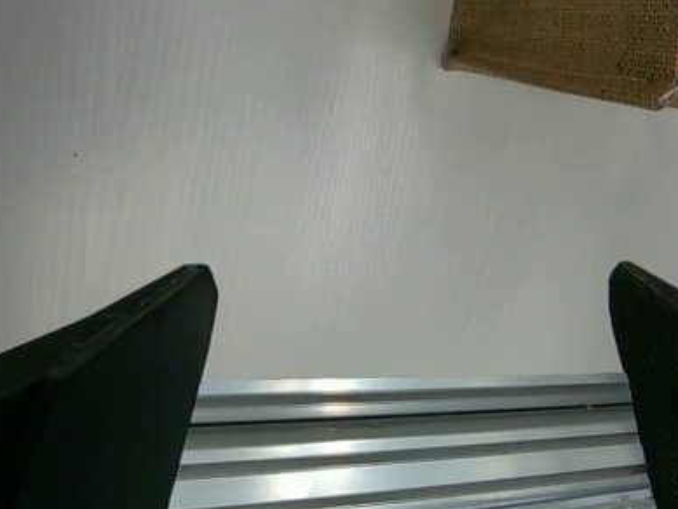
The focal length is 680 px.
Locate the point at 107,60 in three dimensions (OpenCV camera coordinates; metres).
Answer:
(-0.104, -0.088, 0.310)

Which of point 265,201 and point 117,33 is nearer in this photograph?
point 117,33

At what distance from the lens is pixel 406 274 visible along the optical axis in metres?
0.401

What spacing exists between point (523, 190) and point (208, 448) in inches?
9.32

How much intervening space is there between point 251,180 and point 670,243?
304 mm

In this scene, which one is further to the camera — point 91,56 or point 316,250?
point 316,250

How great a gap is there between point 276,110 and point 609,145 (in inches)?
8.58

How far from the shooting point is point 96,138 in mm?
321

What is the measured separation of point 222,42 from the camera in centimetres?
32.3

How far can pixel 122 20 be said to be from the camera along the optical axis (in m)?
0.306

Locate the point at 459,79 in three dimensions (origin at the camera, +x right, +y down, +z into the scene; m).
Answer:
(0.067, -0.098, 0.369)

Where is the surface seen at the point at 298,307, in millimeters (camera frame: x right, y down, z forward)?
(-22, 29, 386)

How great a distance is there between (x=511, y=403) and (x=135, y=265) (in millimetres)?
267

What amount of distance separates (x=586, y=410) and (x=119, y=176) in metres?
0.363

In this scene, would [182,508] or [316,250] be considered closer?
[316,250]

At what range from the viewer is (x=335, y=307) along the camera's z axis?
15.50 inches

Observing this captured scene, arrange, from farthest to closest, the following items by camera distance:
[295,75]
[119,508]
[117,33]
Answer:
1. [295,75]
2. [117,33]
3. [119,508]

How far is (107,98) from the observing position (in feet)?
1.036

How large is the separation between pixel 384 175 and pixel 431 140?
33 millimetres

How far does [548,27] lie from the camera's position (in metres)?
0.289

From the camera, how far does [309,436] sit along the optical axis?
0.420 metres

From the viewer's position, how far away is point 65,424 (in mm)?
94

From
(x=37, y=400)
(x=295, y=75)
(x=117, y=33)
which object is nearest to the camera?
(x=37, y=400)
